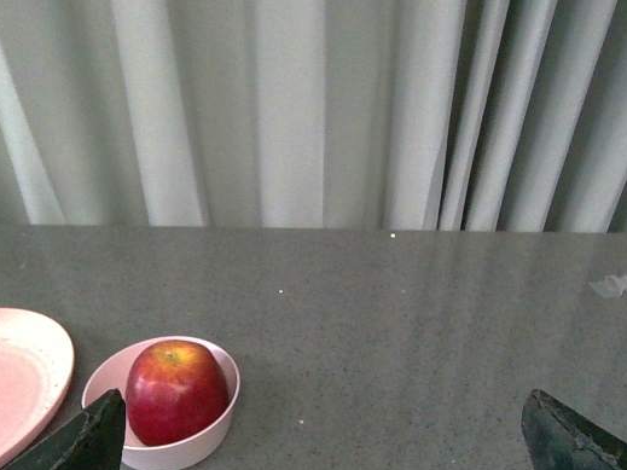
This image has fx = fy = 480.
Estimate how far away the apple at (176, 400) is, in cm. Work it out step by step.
True size ≈ 7.7 cm
Edges: (157, 342), (189, 437)
Size in pixels = sqrt((189 - 157)^2 + (437 - 342)^2) = 100 px
Distance = focal length * true size / size in pixels = 480 * 7.7 / 100 = 37.0 cm
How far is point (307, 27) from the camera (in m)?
0.569
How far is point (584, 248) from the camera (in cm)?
67.8
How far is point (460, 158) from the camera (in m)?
0.635
